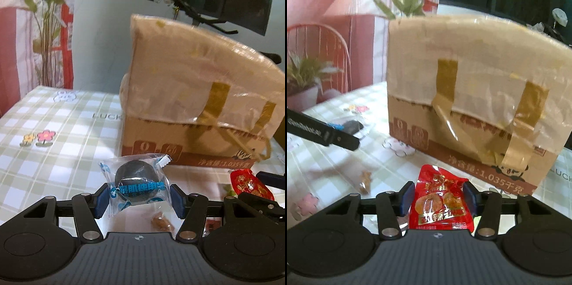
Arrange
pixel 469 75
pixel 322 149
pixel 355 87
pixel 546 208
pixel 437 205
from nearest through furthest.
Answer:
pixel 546 208
pixel 437 205
pixel 469 75
pixel 322 149
pixel 355 87

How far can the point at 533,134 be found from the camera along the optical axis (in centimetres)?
16.3

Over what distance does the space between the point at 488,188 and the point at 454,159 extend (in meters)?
0.071

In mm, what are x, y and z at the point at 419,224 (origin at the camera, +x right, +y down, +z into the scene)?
(-8, 60, 111)

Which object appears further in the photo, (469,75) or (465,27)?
(469,75)

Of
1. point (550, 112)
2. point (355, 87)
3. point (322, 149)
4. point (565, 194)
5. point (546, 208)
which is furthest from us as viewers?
point (355, 87)

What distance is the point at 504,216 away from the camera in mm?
187

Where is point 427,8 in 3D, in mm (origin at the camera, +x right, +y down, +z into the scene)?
(-20, -679, 626)

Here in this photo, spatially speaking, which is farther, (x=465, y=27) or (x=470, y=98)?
(x=470, y=98)

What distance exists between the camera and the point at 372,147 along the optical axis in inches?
11.77

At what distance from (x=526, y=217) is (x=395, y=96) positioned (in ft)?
0.828

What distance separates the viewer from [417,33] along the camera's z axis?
183mm

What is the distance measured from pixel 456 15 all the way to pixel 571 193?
0.351m

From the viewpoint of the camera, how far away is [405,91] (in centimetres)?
24.4

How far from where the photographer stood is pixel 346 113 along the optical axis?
408 mm

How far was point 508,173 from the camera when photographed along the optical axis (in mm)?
208

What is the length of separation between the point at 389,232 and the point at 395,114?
9.76 inches

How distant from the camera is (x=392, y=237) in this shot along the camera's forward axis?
0.177 ft

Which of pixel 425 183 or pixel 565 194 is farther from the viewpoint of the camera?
pixel 565 194

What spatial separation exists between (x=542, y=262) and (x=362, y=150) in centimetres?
30.5

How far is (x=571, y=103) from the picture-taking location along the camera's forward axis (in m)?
0.122

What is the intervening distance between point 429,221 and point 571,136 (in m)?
1.112

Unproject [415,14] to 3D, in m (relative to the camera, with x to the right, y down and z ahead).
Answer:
(-0.077, -0.611, 0.601)
